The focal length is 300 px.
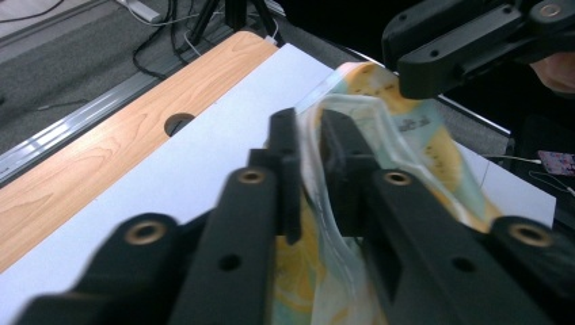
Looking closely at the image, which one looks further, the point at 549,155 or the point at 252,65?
the point at 549,155

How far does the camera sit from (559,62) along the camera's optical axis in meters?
0.149

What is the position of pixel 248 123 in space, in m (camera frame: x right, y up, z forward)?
(-0.055, 0.056, 0.422)

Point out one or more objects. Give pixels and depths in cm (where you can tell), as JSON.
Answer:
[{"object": "wooden strip", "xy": [101, 156], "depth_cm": 38.1}, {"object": "cloth", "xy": [421, 136]}]

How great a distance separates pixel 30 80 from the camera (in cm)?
113.8

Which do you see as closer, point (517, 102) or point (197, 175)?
point (197, 175)

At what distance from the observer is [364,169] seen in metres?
0.078

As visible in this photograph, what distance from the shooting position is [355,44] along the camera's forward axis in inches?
53.84

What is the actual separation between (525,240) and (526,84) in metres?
1.268

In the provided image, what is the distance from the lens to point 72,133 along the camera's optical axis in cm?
105.0

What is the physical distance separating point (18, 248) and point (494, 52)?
44.3 cm

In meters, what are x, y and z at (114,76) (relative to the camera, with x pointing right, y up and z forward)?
(-0.723, 0.361, 1.224)

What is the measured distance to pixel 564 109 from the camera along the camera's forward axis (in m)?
0.918

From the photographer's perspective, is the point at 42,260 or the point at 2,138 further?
the point at 2,138

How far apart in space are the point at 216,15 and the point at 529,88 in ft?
4.699

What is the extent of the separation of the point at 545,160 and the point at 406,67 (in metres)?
0.920

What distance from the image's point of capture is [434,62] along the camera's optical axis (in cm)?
13.0

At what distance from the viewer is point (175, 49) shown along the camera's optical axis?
136.3 centimetres
